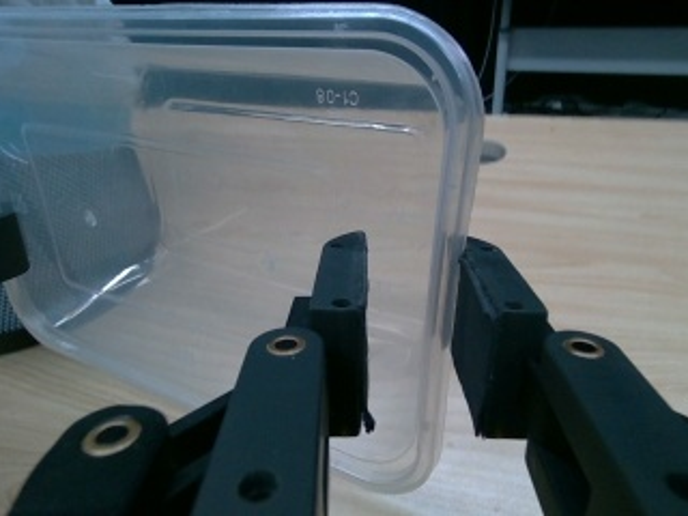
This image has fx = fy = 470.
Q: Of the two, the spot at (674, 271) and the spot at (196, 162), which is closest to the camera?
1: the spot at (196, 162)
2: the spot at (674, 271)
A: 1
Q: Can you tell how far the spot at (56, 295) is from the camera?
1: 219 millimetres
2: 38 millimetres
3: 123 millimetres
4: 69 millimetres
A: 1
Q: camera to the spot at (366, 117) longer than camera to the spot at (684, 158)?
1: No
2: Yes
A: 1
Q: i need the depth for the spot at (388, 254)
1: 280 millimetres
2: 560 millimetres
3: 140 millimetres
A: 3
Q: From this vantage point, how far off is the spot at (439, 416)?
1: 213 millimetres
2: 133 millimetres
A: 2
